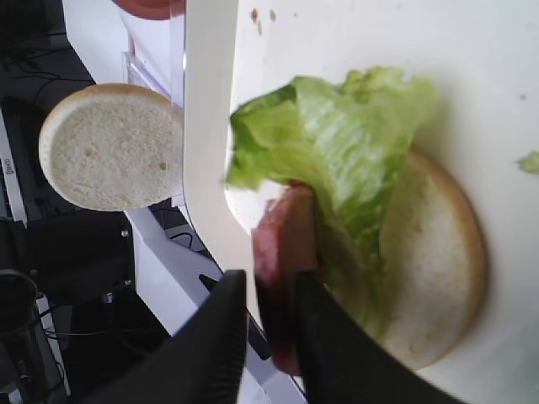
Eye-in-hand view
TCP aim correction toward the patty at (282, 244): right by 0cm, then up by 2cm
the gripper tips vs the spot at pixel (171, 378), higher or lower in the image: higher
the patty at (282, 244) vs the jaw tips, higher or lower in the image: higher
